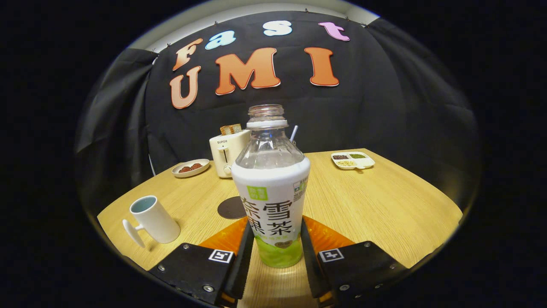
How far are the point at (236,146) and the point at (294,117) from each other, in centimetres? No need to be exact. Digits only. 33
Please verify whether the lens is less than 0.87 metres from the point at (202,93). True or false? True.
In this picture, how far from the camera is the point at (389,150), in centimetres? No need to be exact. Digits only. 60
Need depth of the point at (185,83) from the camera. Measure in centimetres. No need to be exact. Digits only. 61
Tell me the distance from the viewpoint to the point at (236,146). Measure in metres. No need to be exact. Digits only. 0.41
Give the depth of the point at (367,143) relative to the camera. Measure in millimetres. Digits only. 609
